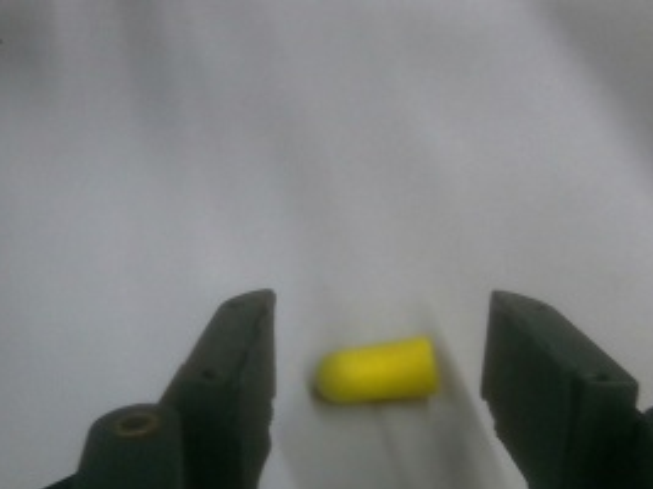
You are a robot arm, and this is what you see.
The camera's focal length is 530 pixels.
Q: gripper aperture needed for the yellow earplug located at <380, 372>, in centimetres? Leave out the unit.
A: 1.1
Q: Along its longest axis, how long is the yellow earplug located at <380, 372>, in centimetres? Leave out the unit.
A: 2.4
Q: From where this photo was taken, how far away is the yellow earplug located at <380, 372>, in centimetres? Leave out the unit.
A: 11.0
